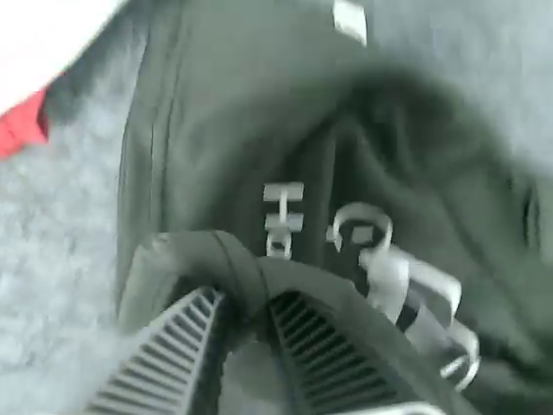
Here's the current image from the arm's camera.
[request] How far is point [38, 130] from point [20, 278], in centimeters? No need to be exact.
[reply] 7
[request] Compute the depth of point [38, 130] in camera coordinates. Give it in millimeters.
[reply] 168
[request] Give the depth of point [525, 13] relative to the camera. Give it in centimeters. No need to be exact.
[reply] 21
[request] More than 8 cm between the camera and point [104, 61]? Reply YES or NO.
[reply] YES
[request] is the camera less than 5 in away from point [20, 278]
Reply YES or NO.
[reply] NO
